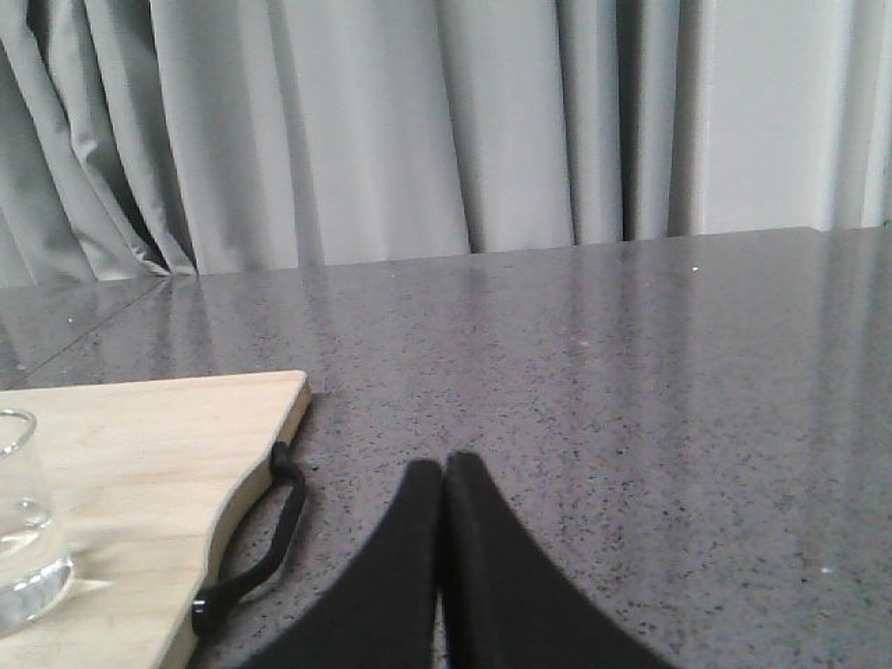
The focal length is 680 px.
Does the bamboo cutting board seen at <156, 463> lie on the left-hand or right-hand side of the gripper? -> left
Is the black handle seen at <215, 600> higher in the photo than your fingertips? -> No
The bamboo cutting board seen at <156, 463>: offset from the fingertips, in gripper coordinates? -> Left 134 millimeters, down 102 millimeters, forward 177 millimeters
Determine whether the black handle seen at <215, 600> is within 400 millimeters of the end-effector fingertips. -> Yes
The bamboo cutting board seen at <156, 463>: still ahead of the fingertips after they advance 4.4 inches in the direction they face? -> Yes
